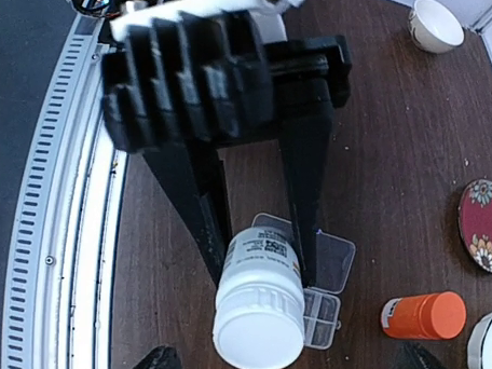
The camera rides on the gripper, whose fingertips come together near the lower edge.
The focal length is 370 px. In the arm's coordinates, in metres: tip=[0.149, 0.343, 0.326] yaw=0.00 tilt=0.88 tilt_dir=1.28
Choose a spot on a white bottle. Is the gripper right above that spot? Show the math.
White bottle: at (259, 300)
Spot straight below the gripper: (270, 361)
Error right in the picture ≈ -0.006 m
Error up in the picture ≈ 0.020 m
Picture right, in the arm's axes = (cos(yaw), sin(yaw)) = (cos(0.00), sin(0.00)) = (1.000, 0.000)
Picture up, in the arm's axes = (-sin(yaw), cos(yaw)) = (0.000, 1.000)
Move = error right · picture right + error up · picture up = -0.006 · (1.000, 0.000) + 0.020 · (0.000, 1.000) = (-0.006, 0.020) m
Target = tip + move = (0.149, 0.343) + (-0.006, 0.020) = (0.143, 0.363) m
Distance to move = √((-0.006)² + 0.020²) = 0.021 m
Lined up (within 0.02 m)? 0.021 ≥ 0.02, so no
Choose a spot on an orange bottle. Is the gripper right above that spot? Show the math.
Orange bottle: at (429, 316)
Spot straight below the gripper: (270, 361)
Error right in the picture ≈ 0.225 m
Error up in the picture ≈ 0.008 m
Picture right, in the arm's axes = (cos(yaw), sin(yaw)) = (cos(0.00), sin(0.00)) = (1.000, 0.000)
Picture up, in the arm's axes = (-sin(yaw), cos(yaw)) = (0.000, 1.000)
Move = error right · picture right + error up · picture up = 0.225 · (1.000, 0.000) + 0.008 · (0.000, 1.000) = (0.225, 0.008) m
Target = tip + move = (0.149, 0.343) + (0.225, 0.008) = (0.374, 0.351) m
Distance to move = √(0.225² + 0.008²) = 0.225 m
Lined up (within 0.02 m)? 0.225 ≥ 0.02, so no
